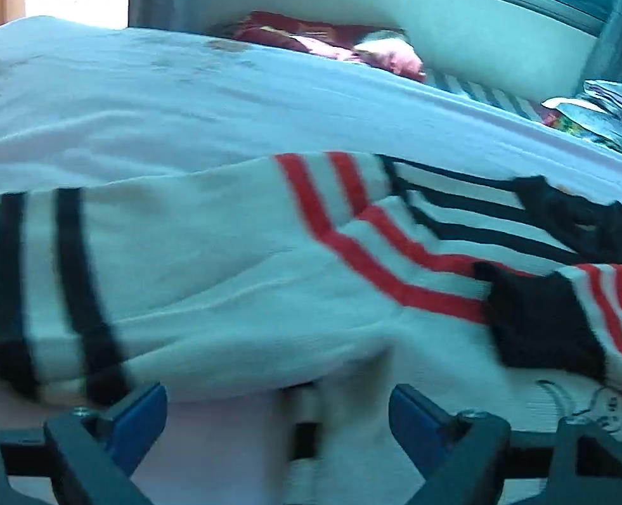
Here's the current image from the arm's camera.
Looking at this photo, is point (210, 89) farther from the camera than point (217, 261)?
yep
Could you check which is nearer to the camera, point (155, 83) or point (127, 301)?
Point (127, 301) is nearer the lens.
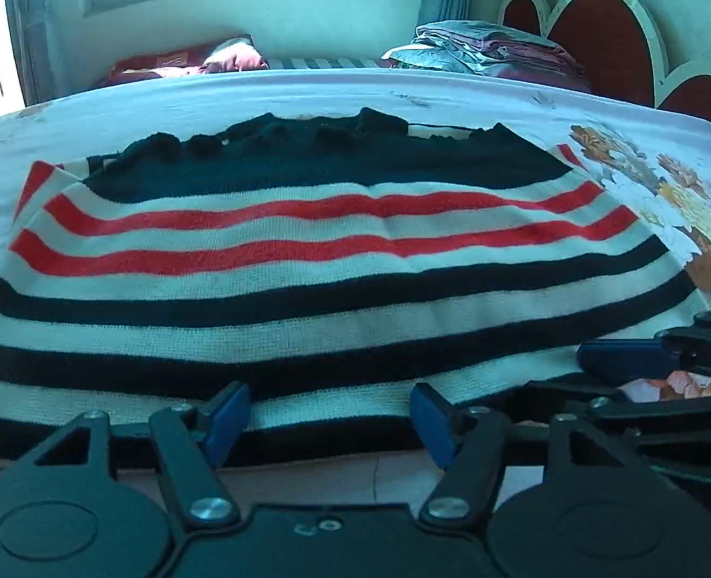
Looking at this photo, is point (173, 153) farther from the camera than point (214, 439)?
yep
Could you check which is nearer to the camera, point (193, 317) or point (646, 167)?
Point (193, 317) is nearer the lens.
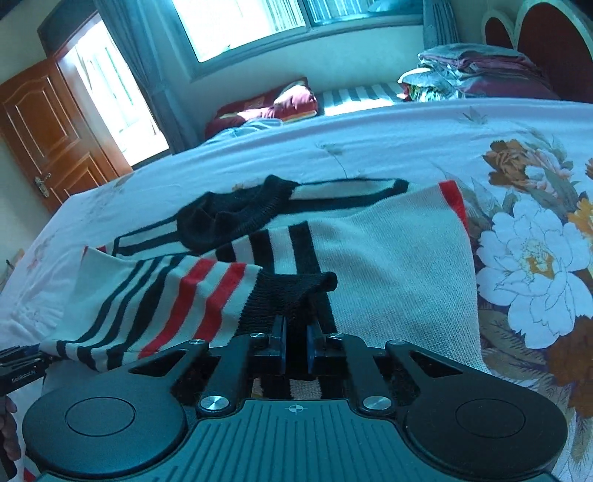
Looking at this photo, is point (231, 441) farther from the camera than point (158, 95)?
nope
Could you check which is nearer to the camera, point (319, 121) or point (270, 278)?
Point (270, 278) is nearer the lens.
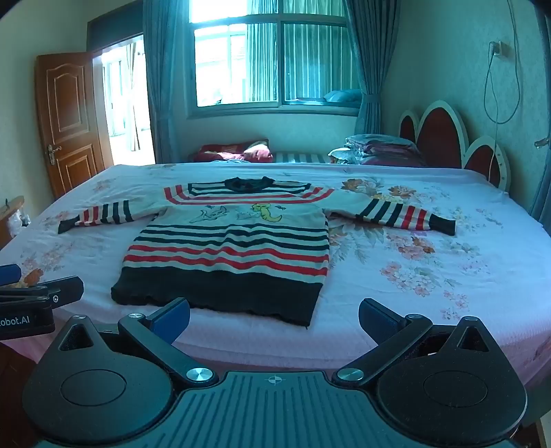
Looking at this photo, is point (383, 265) farther from the camera than point (135, 60)?
nope
Could you check which is nearer to the camera, point (279, 305) or point (224, 134)?
Point (279, 305) is nearer the lens.
